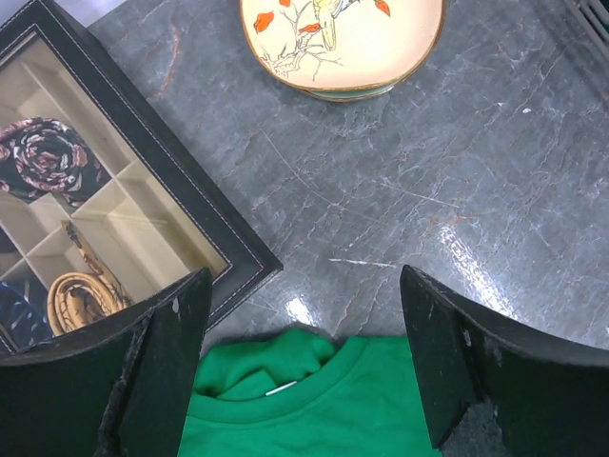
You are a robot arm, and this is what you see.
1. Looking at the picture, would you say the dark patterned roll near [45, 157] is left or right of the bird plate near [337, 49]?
left
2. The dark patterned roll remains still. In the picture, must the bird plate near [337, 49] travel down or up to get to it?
down
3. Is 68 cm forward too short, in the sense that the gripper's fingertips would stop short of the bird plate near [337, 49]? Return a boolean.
false
